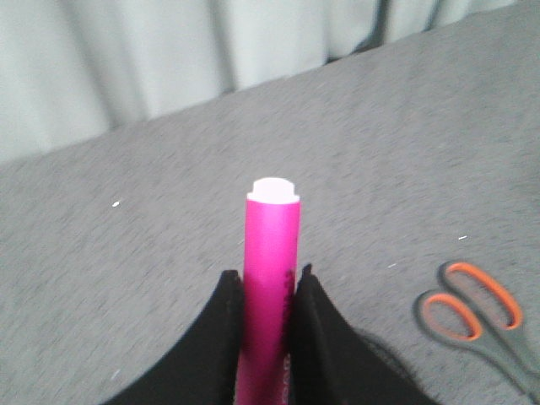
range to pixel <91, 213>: 39.3 cm
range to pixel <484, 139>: 47.3 cm
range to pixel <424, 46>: 59.8 cm
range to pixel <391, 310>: 33.8 cm
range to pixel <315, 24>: 51.6 cm
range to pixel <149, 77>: 44.6 cm
